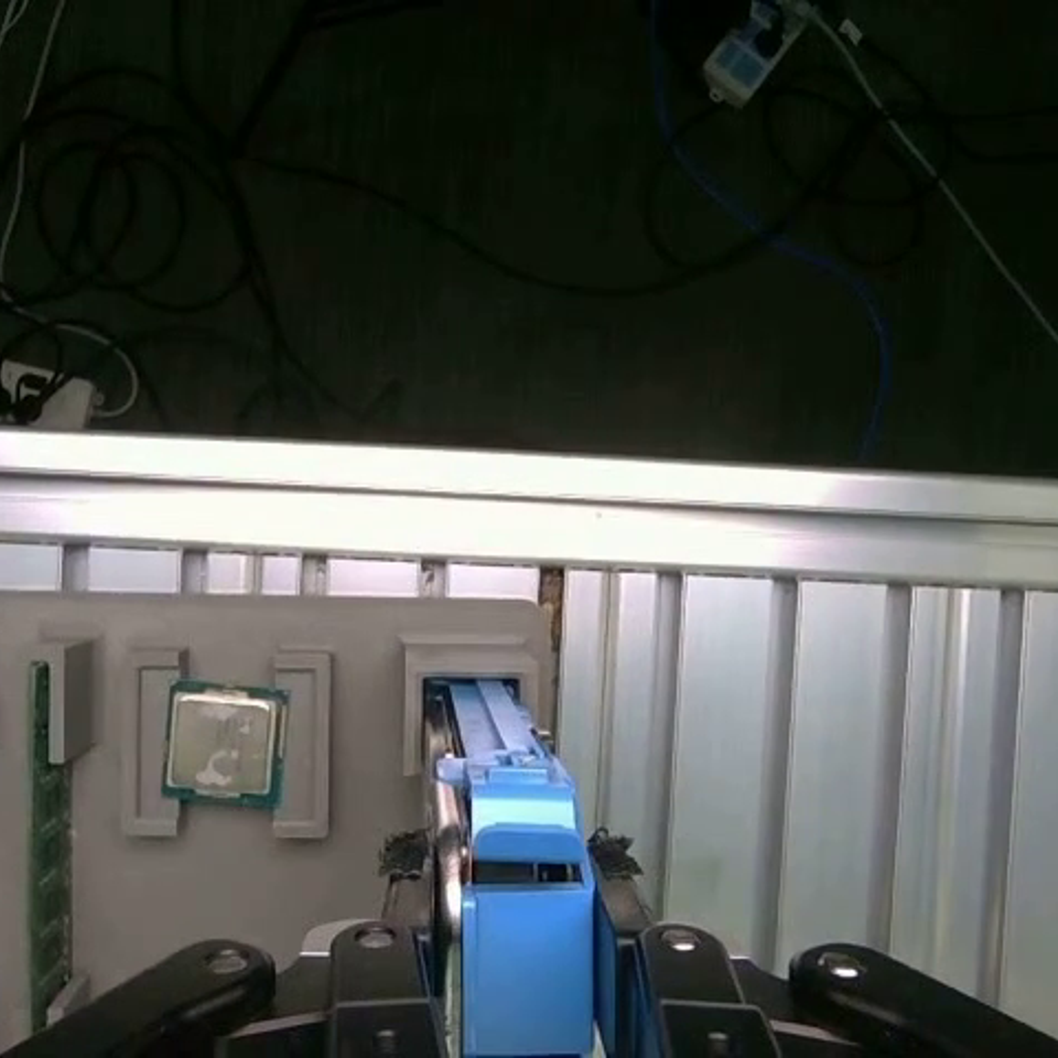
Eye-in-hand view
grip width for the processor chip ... 36 mm
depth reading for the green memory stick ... 264 mm
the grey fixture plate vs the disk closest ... the disk
